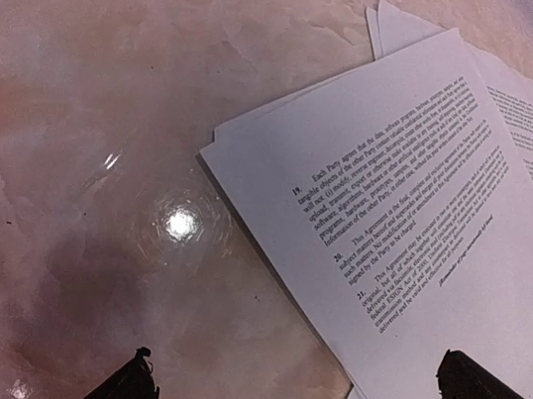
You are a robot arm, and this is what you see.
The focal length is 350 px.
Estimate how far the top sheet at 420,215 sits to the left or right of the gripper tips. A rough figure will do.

right: 7 cm

